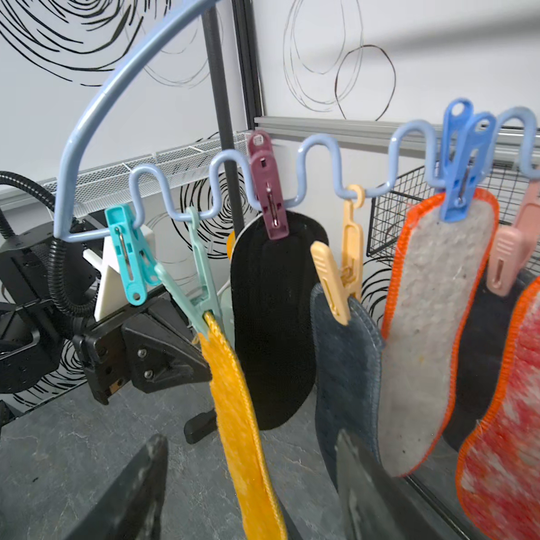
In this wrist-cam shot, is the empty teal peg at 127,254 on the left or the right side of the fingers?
left
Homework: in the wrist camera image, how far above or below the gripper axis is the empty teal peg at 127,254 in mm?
up 13
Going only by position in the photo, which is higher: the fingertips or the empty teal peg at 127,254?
The empty teal peg at 127,254.
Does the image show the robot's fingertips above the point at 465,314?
No.
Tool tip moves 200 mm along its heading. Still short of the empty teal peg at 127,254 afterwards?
No.
